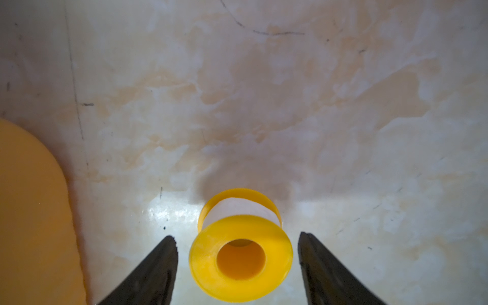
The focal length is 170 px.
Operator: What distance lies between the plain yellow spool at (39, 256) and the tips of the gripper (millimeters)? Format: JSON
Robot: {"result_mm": 102}
